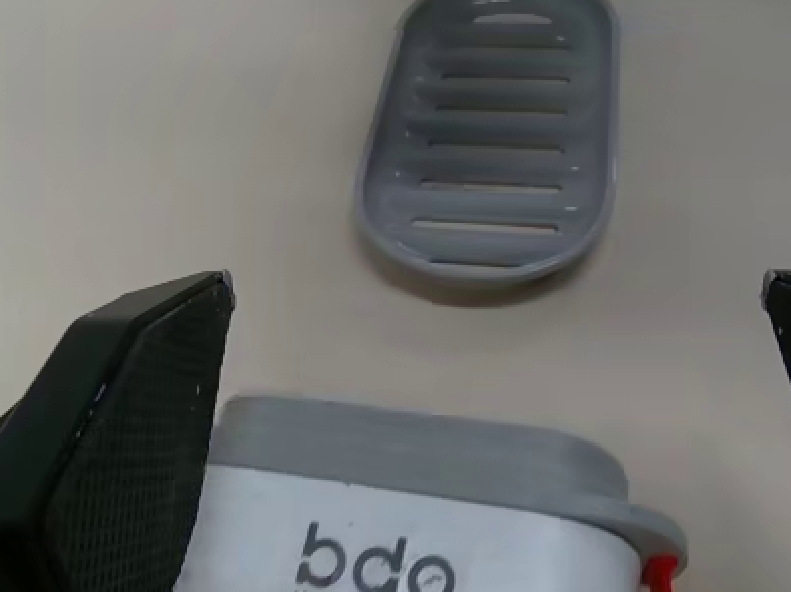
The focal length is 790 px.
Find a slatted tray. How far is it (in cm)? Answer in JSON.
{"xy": [490, 127], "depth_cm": 18.4}
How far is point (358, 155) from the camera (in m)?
0.20
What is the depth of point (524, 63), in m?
0.20
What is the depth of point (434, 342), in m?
0.16
